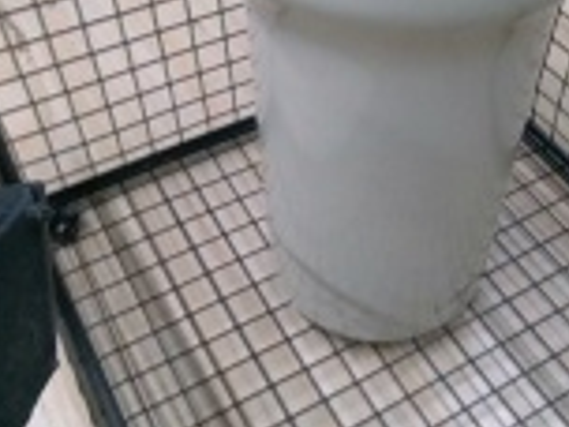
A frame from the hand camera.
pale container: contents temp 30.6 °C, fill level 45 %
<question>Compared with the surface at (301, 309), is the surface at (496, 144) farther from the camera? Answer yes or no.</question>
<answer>no</answer>
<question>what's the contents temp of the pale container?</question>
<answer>30.6 °C</answer>
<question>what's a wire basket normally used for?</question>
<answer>It's normally used for holding or carrying things.</answer>
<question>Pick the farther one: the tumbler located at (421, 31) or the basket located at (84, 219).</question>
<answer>basket</answer>
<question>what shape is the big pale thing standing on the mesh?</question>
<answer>It's roughly a cylinder that narrows toward the bottom.</answer>
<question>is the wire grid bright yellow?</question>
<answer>No, the wire grid is black.</answer>
